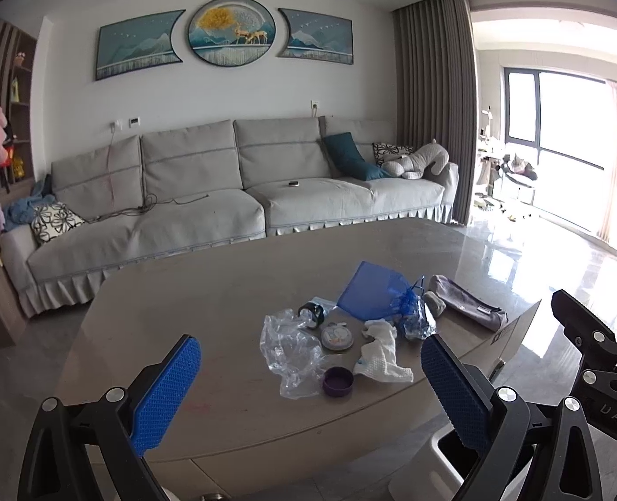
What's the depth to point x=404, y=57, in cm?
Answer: approx. 232.0cm
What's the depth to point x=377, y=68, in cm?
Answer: approx. 241.2cm
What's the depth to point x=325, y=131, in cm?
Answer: approx. 221.4cm
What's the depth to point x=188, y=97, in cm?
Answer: approx. 183.4cm
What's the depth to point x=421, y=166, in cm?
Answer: approx. 211.1cm
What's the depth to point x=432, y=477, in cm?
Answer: approx. 32.9cm
